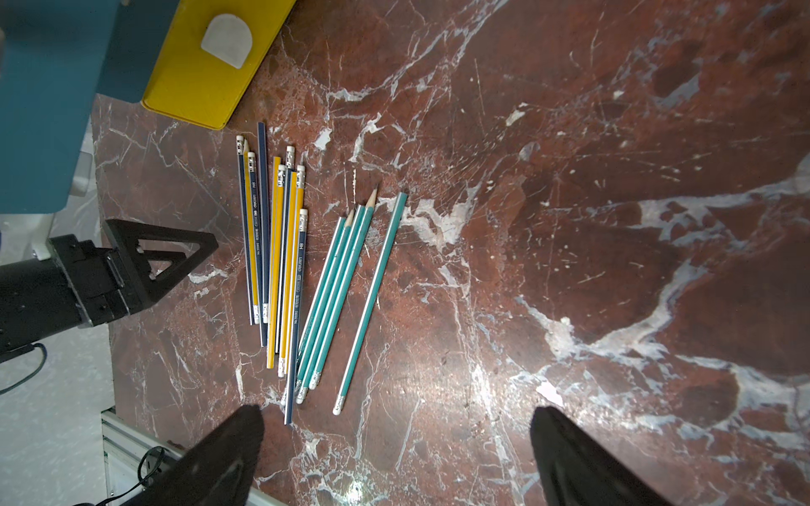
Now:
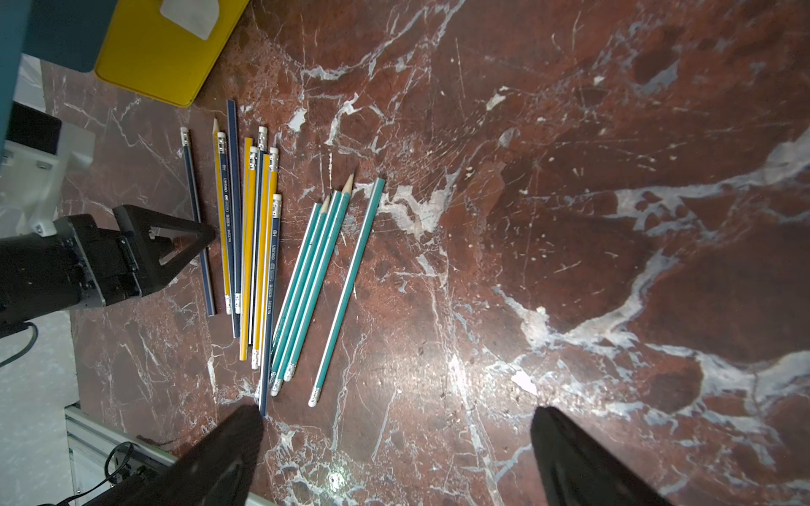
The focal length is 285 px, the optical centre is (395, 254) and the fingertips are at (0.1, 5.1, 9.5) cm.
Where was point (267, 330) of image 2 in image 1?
[293, 339]
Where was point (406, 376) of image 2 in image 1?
[429, 386]
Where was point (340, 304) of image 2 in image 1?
[364, 314]
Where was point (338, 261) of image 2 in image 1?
[362, 272]
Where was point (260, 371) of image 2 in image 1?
[287, 379]
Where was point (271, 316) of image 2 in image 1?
[297, 326]
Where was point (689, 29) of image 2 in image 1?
[710, 43]
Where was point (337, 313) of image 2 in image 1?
[361, 324]
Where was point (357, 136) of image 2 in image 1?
[380, 153]
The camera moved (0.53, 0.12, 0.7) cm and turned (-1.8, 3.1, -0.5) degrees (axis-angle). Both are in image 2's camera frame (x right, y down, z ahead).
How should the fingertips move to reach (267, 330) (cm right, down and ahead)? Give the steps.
In image 1: (293, 339)
Lens distortion: small
With the camera's turn undone = (293, 339) rotated by (1.8, -3.1, 0.5) degrees = (276, 330)
Shift in x = 276 - 267 = 9 px, too small to triangulate
Depth by eye: about 25.6 cm
Right of the camera: about -11.5 cm
Down from the camera: about 6.4 cm
From the fingertips = (right, down, depth) - fingertips = (-11.5, 6.4, 25.6) - (0.1, 5.1, 9.5) = (-11.6, 1.3, 16.1) cm
Between the fingers? no
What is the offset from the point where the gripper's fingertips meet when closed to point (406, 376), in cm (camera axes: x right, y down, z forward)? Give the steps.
In image 1: (429, 386)
Lens distortion: small
With the camera's turn undone = (429, 386) rotated by (1.8, -3.1, 0.5) degrees = (412, 375)
Shift in x = 412 - 406 = 6 px, too small to triangulate
Depth by eye: about 21.0 cm
Right of the camera: about 0.8 cm
Down from the camera: about 8.4 cm
From the fingertips = (right, down, depth) - fingertips = (0.8, 8.4, 21.0) - (0.1, 5.1, 9.5) = (0.7, 3.3, 11.5) cm
Between the fingers? no
